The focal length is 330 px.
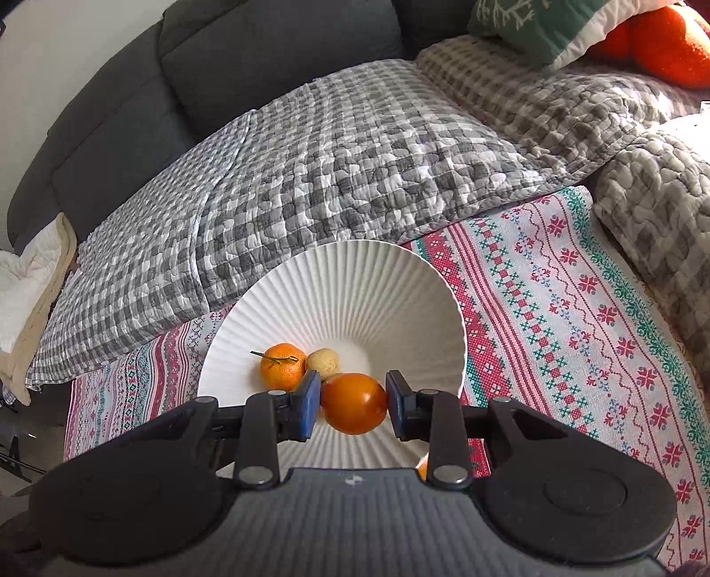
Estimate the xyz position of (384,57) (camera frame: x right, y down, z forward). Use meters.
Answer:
(0.068, -0.509, 0.549)

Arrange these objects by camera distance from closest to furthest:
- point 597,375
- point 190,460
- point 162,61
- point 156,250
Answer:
point 190,460
point 597,375
point 156,250
point 162,61

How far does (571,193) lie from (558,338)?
0.117 metres

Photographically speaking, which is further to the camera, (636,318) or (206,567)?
(636,318)

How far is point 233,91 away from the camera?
1.972ft

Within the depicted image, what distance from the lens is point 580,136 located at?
0.694 feet

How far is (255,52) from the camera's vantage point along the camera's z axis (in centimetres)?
53.9

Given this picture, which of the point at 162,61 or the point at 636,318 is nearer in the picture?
the point at 636,318

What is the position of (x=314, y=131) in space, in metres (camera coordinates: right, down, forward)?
(-0.050, -0.231, 0.405)

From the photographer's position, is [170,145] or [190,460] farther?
[170,145]

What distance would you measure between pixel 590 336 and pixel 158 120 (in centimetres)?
94.6

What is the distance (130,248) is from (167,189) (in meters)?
0.172

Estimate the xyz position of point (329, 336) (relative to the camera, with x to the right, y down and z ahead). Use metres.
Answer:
(-0.017, 0.028, 0.263)

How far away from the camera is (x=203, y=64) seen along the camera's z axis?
56.1 cm

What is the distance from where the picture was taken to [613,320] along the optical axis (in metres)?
0.176

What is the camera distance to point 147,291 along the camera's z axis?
0.355m

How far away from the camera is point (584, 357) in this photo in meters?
0.173

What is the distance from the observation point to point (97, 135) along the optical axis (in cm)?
64.8

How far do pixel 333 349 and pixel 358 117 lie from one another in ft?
0.970

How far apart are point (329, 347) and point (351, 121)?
28.5 cm

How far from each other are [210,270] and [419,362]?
0.251 meters

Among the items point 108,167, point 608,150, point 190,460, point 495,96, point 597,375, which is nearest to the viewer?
point 190,460

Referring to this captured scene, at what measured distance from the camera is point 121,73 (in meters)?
0.577
